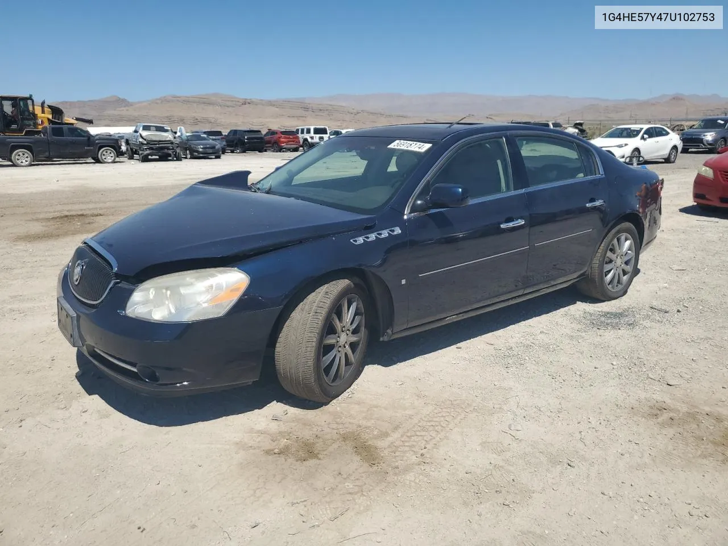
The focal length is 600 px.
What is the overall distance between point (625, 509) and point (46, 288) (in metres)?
5.47

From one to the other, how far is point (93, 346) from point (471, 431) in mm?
2191

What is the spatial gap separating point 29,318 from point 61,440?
220 centimetres

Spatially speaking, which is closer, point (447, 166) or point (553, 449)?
point (553, 449)

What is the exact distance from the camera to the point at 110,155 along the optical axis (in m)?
26.2

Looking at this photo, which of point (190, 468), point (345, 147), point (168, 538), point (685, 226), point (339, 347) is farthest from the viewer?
point (685, 226)

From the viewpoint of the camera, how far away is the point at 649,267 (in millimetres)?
7039

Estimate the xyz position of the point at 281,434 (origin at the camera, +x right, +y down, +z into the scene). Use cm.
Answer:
(-46, 91, 336)

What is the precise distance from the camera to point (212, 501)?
2.80 meters

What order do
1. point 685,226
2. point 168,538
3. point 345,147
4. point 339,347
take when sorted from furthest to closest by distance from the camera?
point 685,226
point 345,147
point 339,347
point 168,538

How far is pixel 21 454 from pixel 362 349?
1981 mm

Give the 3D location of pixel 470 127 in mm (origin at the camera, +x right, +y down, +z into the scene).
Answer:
(829, -1129, 4664)

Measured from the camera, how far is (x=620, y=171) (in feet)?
18.7

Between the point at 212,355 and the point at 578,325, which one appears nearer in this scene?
the point at 212,355

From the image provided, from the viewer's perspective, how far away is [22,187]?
15.6m

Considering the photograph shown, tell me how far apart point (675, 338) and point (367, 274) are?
2772 millimetres

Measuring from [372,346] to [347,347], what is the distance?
3.02 feet

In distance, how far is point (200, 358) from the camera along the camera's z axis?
10.4ft

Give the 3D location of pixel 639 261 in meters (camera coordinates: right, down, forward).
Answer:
(3.38, -0.14, 7.35)

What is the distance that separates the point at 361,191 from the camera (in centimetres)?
423

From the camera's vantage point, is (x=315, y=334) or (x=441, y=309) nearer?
(x=315, y=334)

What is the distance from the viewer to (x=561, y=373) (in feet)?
13.8

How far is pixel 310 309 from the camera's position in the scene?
3438 mm
